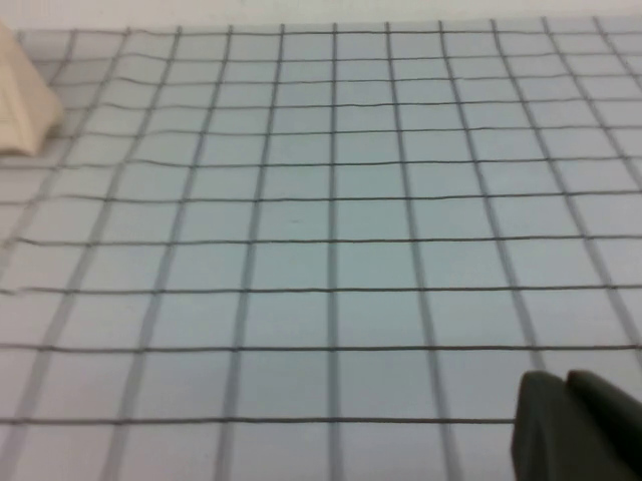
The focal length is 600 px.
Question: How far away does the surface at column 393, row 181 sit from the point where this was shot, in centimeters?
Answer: 35.8 centimeters from the camera.

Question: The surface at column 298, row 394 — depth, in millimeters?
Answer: Estimated at 258 millimeters.

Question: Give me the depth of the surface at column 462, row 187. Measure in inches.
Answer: Roughly 13.9 inches.

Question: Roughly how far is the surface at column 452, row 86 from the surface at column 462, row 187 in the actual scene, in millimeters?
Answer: Somewhere around 112 millimeters.

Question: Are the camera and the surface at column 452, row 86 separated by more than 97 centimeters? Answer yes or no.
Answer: No

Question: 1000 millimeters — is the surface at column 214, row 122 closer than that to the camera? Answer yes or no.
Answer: Yes

